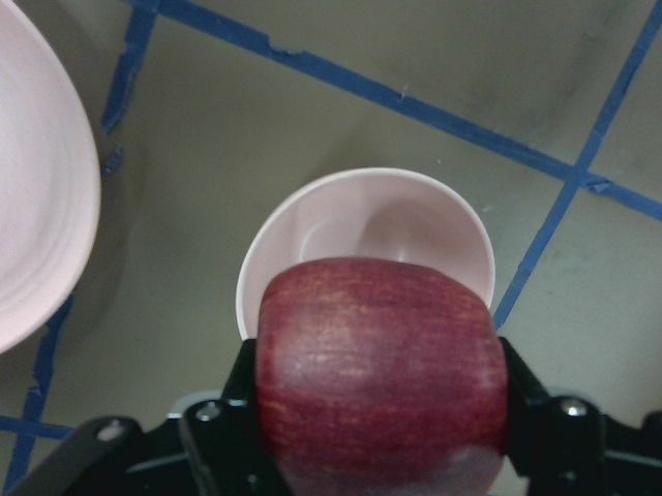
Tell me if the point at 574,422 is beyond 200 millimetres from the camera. no
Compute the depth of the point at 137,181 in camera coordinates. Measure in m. From the lens, the point at 137,181 is about 0.235 metres away.
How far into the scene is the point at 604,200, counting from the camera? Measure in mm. Measured from the camera, the point at 604,200 is 288 millimetres away.
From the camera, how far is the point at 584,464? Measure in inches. From the viewpoint of this photo, the point at 584,464 is 3.3 inches away.
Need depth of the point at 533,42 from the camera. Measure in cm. The point at 533,42 has a depth from the camera of 24.8 centimetres.
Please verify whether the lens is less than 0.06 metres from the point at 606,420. no
